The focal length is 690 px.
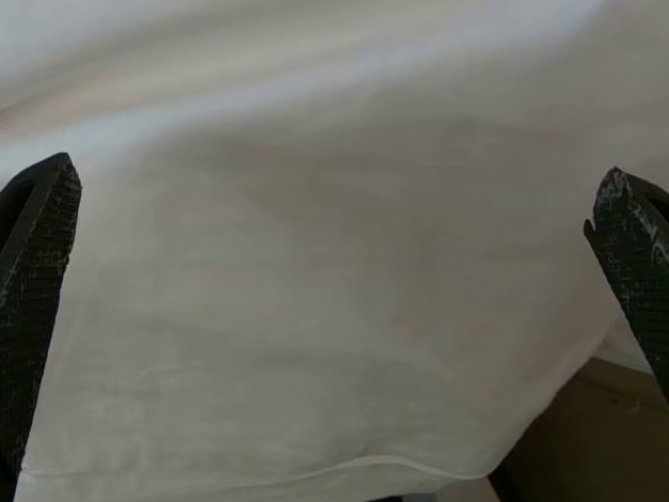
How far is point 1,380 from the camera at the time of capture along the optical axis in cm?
8.8

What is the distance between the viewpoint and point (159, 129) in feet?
0.618

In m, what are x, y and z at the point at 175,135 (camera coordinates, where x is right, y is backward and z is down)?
(-0.045, -0.189, -0.032)

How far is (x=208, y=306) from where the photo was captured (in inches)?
7.78

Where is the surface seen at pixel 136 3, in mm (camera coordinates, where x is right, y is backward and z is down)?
(-53, -175, -65)

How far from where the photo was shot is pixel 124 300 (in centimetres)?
19.4

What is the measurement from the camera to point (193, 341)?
0.199 metres

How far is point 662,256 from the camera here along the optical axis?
104 millimetres

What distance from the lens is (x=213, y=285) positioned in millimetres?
198

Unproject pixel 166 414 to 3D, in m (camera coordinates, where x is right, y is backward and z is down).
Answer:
(-0.050, -0.204, 0.049)

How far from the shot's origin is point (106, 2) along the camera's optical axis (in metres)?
0.175

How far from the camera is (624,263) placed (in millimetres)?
117
